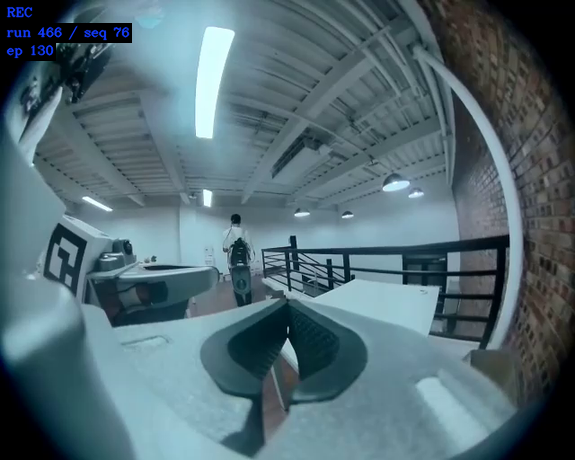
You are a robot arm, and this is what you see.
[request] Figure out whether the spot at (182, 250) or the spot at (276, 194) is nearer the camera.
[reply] The spot at (182, 250).
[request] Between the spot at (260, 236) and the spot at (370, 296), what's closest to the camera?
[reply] The spot at (370, 296).
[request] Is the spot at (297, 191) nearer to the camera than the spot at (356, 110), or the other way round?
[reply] The spot at (356, 110).
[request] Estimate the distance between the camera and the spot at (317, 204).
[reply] 631 cm.
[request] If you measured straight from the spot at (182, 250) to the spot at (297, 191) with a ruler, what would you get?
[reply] 441 cm.
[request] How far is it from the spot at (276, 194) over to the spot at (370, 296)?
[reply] 478 cm.
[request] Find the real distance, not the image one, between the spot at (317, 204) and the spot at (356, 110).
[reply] 478 cm.
